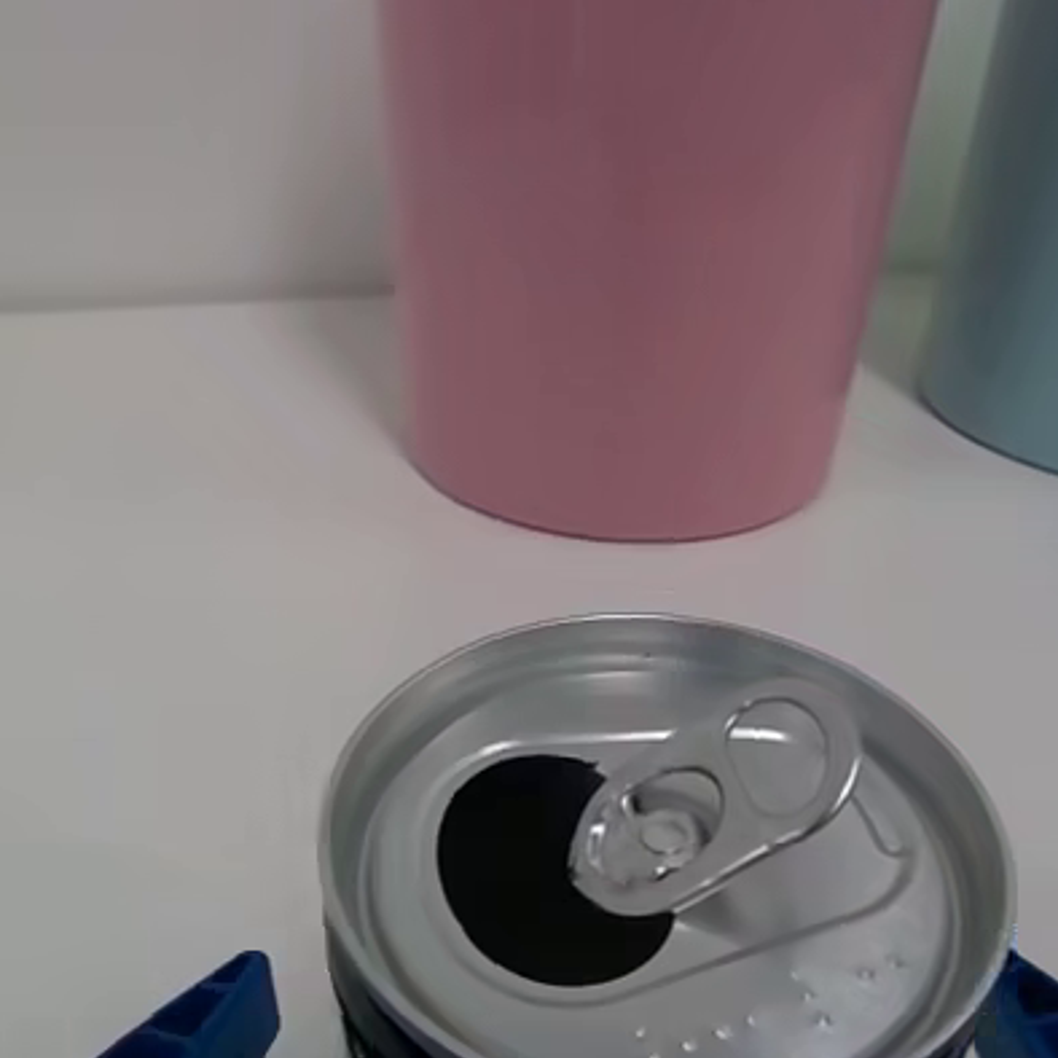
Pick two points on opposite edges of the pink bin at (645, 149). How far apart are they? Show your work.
Actual size ≈ 14.0 cm
Edge pixels: (393, 175), (895, 175)
Apparent size = 895 - 393 = 502 px
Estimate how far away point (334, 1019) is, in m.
0.182
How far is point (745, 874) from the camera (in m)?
0.082
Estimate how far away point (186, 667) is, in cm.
26.2
